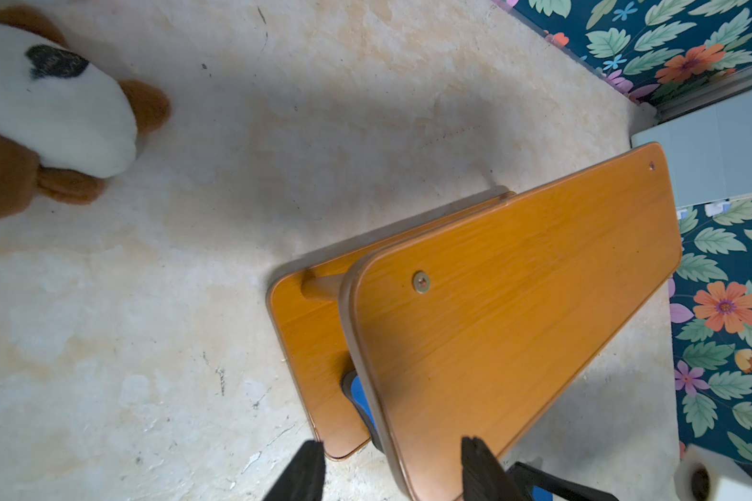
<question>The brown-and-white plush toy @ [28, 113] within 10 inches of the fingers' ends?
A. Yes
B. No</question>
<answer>A</answer>
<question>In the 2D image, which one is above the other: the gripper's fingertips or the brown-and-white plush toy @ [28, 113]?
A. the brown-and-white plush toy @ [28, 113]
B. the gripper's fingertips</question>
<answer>A</answer>
